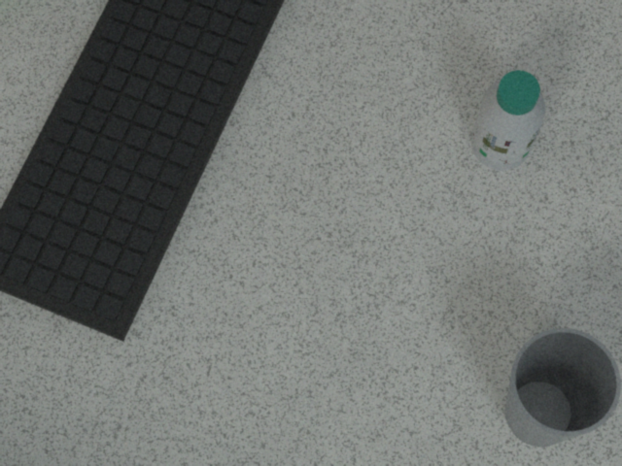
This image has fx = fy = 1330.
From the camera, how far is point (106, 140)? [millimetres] Around 1037 millimetres.
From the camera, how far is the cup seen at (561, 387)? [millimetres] Around 982 millimetres.
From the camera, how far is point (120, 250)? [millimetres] Around 1009 millimetres.
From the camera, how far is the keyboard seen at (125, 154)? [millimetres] Around 1034 millimetres.
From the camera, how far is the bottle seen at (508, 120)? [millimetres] Around 970 millimetres.
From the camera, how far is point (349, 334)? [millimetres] Around 1005 millimetres.
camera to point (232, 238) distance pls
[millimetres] Around 1029 millimetres.
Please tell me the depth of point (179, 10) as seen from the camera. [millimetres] Around 1073 millimetres.
